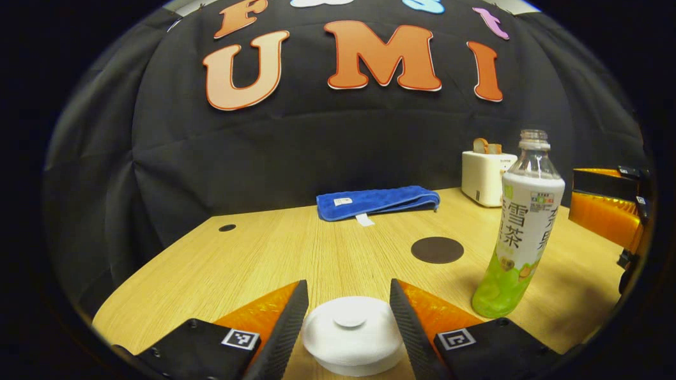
What's the depth of point <414, 111> in this frame? Answer: Looks like 21.8 inches.
Which object lies further away from the lens, point <244, 80> or point <339, 255>? Answer: It would be point <244, 80>.
Is point <316, 255> at less than 31 inches from the camera? Return a boolean. Answer: true
